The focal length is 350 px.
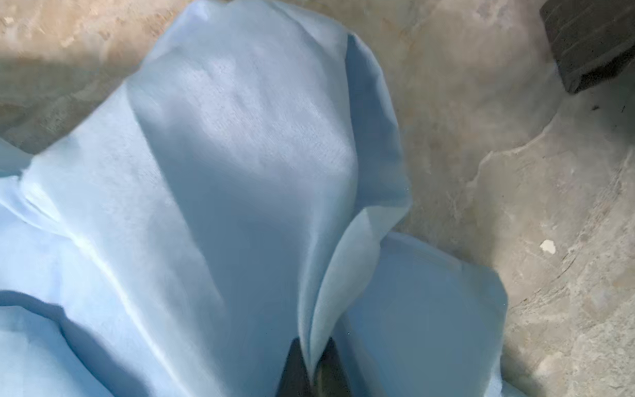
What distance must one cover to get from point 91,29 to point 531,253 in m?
0.332

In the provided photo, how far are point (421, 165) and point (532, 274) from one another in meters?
0.088

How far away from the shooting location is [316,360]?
8.7 centimetres

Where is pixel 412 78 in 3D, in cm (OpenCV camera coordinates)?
(6.2, -7.4, 22.0)

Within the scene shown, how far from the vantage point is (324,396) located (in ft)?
0.250

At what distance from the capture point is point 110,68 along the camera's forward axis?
9.50 inches

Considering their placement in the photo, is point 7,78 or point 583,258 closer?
point 583,258

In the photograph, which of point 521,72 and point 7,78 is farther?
point 7,78

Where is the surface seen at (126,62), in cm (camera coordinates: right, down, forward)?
(-13.9, -9.3, 24.0)

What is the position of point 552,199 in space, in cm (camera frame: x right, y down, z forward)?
(14.2, -0.1, 21.5)

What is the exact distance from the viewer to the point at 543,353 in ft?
0.717

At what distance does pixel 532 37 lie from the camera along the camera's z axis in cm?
21.2

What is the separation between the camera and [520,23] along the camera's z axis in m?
0.212

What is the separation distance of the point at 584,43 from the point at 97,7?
0.307 metres

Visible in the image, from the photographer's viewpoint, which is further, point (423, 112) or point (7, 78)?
point (7, 78)

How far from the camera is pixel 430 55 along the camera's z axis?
21.9cm

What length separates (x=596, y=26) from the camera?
15.1cm

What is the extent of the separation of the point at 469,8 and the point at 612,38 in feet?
0.303

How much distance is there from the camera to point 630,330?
21.3cm

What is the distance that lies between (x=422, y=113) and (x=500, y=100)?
0.158 feet

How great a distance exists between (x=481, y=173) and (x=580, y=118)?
0.217 ft
